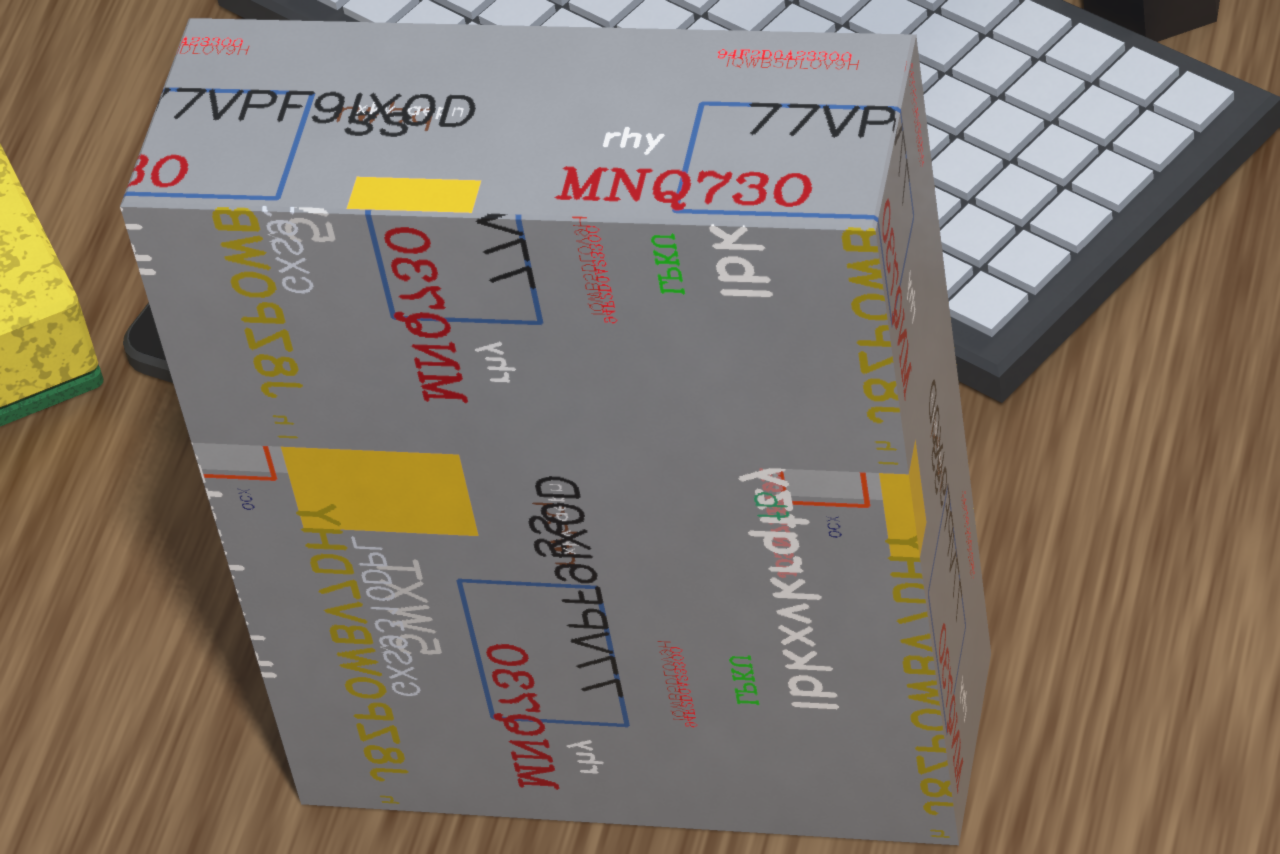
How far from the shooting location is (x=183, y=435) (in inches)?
49.26

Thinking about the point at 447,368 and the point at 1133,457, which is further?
the point at 1133,457

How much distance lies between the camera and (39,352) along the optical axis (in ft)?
4.101

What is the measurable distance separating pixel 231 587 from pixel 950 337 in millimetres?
240

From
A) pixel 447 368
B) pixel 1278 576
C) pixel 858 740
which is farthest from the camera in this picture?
pixel 1278 576

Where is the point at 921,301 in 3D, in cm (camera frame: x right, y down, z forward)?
(6.4, -2.9, 102.5)

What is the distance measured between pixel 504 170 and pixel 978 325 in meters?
0.259

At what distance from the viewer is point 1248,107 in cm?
126.3

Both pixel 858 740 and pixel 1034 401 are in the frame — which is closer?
pixel 858 740

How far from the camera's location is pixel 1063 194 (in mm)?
1245

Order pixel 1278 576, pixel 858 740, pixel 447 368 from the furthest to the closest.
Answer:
pixel 1278 576
pixel 858 740
pixel 447 368

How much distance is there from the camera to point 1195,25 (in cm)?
130.8

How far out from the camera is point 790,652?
1072mm

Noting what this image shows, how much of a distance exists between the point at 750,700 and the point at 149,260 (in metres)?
0.188

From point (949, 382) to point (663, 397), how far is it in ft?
0.292

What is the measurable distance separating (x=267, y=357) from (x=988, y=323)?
259 millimetres

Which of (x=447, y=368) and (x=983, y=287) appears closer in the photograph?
(x=447, y=368)

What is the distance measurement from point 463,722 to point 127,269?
0.243 m

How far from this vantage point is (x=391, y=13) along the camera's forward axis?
4.382ft

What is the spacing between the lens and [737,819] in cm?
112.5

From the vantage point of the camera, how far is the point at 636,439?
102.6 cm

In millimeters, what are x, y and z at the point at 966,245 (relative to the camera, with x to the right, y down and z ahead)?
(90, -50, 1237)

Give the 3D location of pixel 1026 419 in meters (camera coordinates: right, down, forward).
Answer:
(0.104, -0.002, 1.212)
